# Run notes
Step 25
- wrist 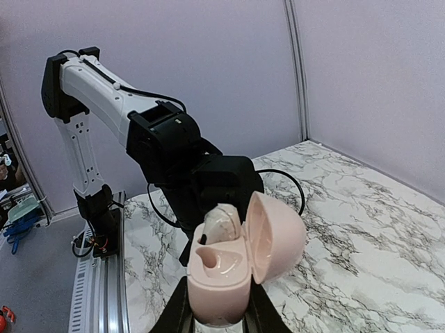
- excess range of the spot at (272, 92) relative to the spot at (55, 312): 50.5 cm
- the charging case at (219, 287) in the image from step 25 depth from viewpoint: 6.2 cm
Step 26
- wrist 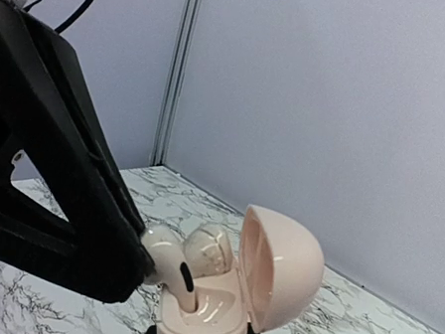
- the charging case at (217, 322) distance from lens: 7.0 cm
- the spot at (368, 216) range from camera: 61.2 cm
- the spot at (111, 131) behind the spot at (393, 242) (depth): 26.8 cm
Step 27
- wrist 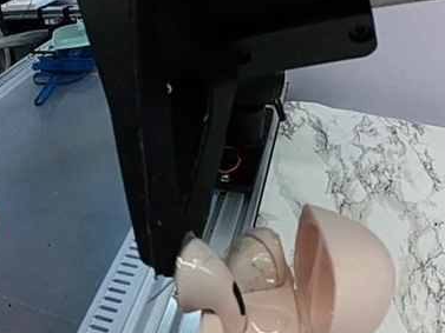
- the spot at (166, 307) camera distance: 35.4 cm
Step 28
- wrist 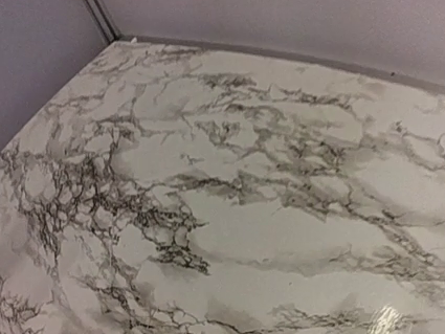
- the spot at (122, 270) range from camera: 36.3 cm
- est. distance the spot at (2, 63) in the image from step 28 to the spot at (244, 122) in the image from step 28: 55.2 cm
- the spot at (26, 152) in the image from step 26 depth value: 6.6 cm
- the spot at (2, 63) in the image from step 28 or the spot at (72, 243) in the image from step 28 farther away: the spot at (2, 63) in the image from step 28
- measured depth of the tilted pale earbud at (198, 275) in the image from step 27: 7.7 cm
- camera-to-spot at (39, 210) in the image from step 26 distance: 9.2 cm
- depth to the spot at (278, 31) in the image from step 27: 11.6 cm
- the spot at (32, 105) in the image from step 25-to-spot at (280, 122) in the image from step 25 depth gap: 32.0 cm
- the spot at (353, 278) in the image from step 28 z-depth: 28.3 cm
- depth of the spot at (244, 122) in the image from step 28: 45.1 cm
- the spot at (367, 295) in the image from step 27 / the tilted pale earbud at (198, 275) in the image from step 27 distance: 3.2 cm
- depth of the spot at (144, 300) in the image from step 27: 35.9 cm
